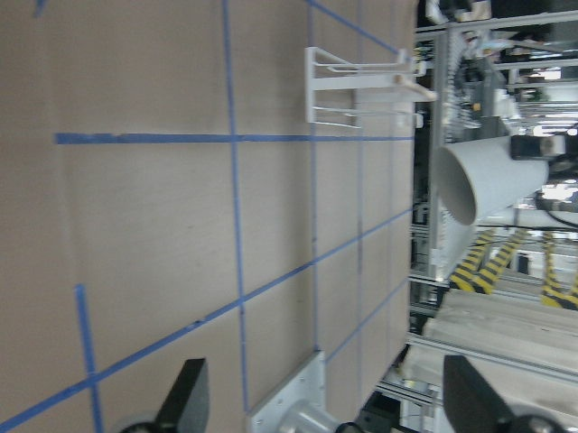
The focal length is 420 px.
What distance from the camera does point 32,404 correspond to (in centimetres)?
37.4

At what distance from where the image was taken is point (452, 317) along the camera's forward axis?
1809 mm

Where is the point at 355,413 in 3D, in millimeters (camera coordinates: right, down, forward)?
(174, 532, 1138)

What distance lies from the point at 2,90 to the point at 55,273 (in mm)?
161

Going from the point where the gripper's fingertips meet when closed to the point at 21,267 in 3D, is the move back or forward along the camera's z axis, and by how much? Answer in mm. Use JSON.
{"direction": "forward", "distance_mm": 194}

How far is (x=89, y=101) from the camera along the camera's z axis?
39.3 cm

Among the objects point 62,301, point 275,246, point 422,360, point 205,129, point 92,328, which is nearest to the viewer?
point 62,301

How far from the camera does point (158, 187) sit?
475mm

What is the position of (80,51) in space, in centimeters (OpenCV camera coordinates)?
(-19.2, -15.2, 38.1)

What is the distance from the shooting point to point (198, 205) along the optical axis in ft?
1.751

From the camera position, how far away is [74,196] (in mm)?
389

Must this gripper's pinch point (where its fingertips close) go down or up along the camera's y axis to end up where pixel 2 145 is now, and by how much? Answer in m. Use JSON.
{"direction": "up", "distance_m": 0.115}

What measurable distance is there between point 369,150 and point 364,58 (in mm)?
217

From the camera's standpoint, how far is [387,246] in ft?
4.104

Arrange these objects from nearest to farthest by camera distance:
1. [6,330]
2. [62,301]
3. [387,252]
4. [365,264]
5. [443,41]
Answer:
[6,330] → [62,301] → [365,264] → [387,252] → [443,41]

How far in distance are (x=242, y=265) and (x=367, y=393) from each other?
0.779 meters

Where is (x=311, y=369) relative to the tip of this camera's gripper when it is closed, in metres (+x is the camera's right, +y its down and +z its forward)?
(0.027, 0.249, 0.689)

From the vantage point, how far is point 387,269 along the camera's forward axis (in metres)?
1.271

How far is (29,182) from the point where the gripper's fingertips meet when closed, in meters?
0.316

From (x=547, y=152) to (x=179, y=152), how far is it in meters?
0.402

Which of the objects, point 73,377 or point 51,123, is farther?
point 73,377

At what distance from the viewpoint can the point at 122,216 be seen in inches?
17.20

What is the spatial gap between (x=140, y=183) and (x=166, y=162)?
0.143ft

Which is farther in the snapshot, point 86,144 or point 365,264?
point 365,264

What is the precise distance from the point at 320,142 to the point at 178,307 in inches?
16.94

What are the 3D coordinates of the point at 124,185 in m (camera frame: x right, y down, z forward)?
(-0.174, -0.034, 0.435)

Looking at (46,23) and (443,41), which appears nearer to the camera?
(46,23)
